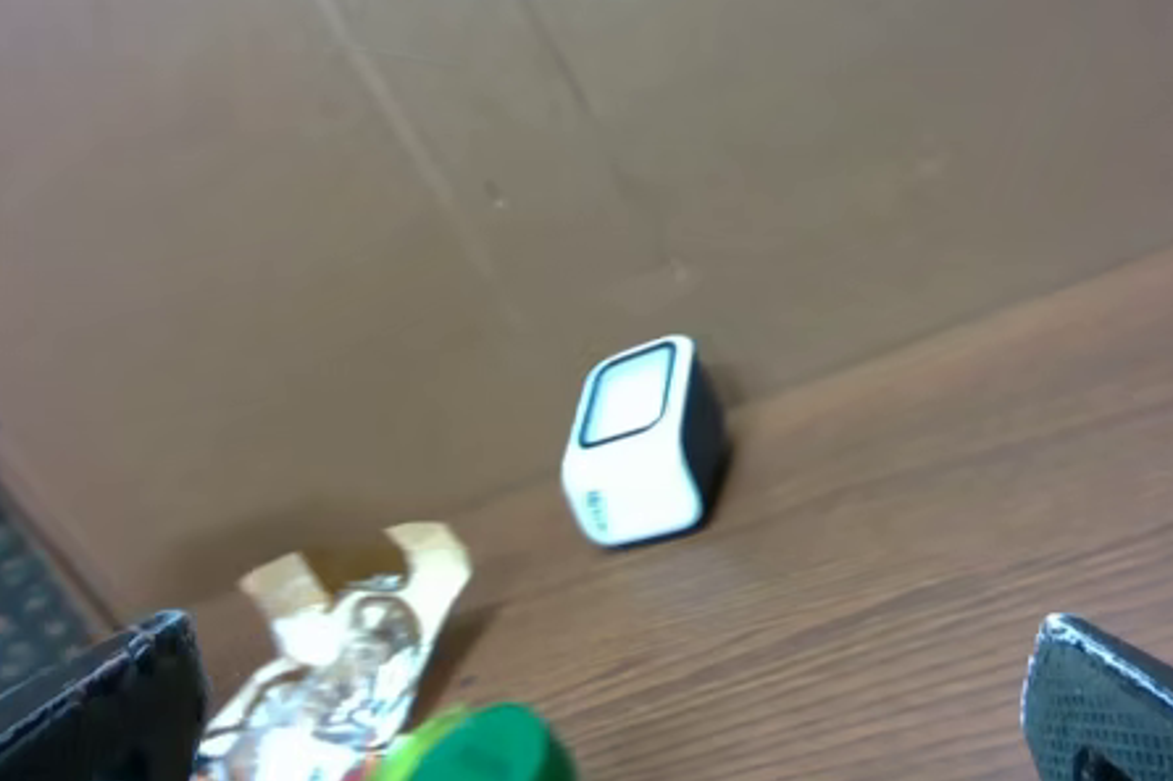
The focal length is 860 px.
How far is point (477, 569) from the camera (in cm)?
65.4
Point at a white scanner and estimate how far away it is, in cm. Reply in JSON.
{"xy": [640, 445], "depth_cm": 53.4}
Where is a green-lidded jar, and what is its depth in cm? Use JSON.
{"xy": [477, 766], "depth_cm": 31.1}
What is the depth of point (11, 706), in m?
0.07
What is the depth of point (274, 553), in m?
0.89
